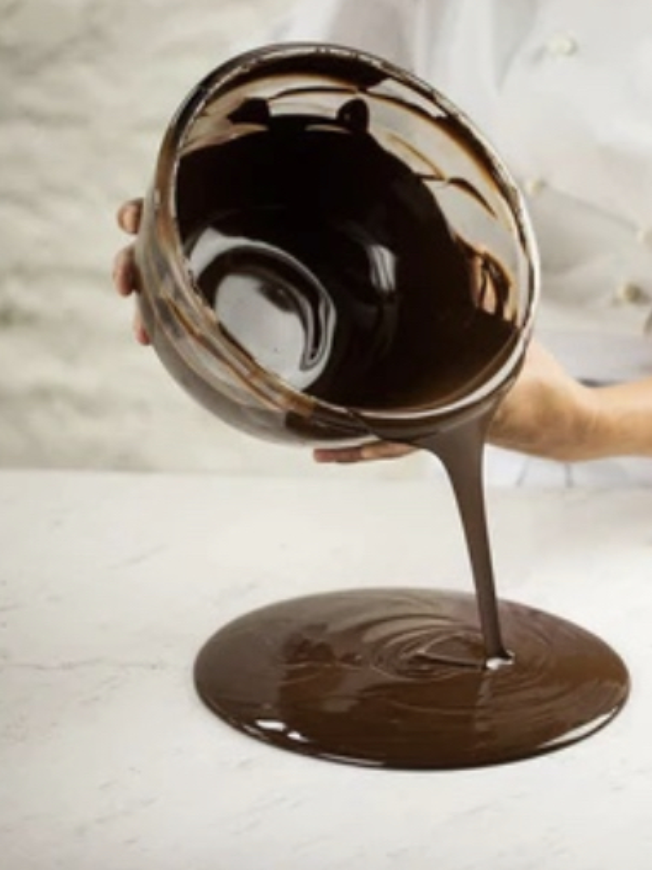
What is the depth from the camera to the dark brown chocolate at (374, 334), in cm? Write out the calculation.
Opposite edges: (361, 98), (386, 768)
Real size parallel to the image plane ≈ 35.9 cm
Size in the image = sqrt((386 - 361)^2 + (768 - 98)^2) = 670 px
Focal length ≈ 3290 px
Depth = focal length * real size / size in the image = 3290 * 35.9 / 670 = 176.3 cm
